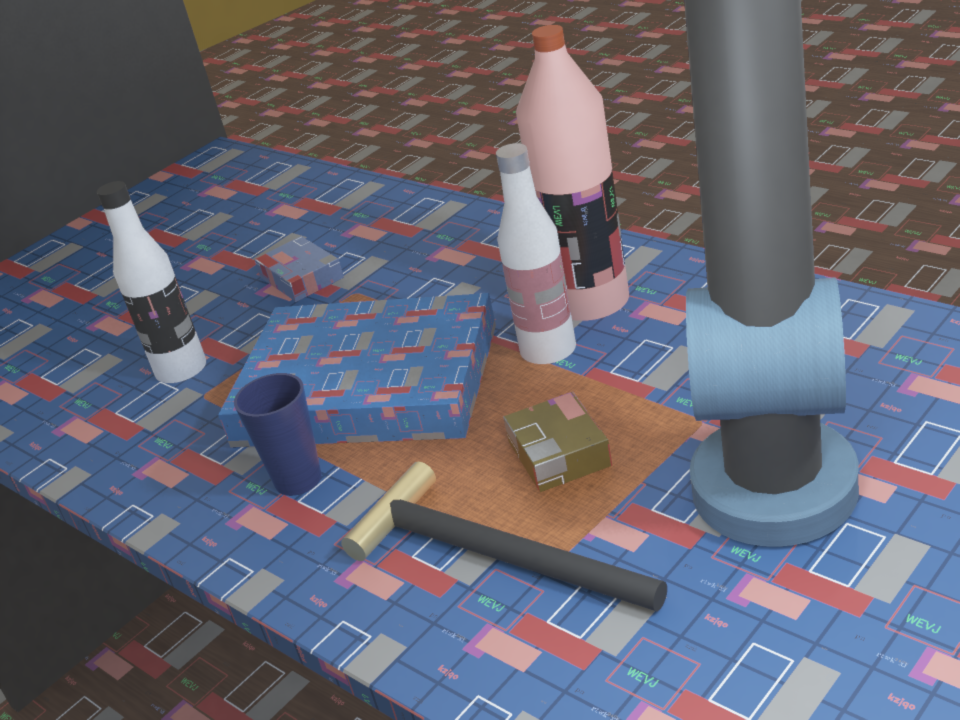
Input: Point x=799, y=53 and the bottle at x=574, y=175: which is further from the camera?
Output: The bottle at x=574, y=175
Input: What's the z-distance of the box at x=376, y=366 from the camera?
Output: 1.28 m
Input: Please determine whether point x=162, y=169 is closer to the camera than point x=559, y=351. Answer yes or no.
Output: No
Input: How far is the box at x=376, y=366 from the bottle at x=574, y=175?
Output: 0.28 m
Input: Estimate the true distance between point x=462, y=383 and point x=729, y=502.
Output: 0.31 m
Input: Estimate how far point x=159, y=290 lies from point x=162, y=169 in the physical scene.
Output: 0.62 m
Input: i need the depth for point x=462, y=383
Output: 1.23 m
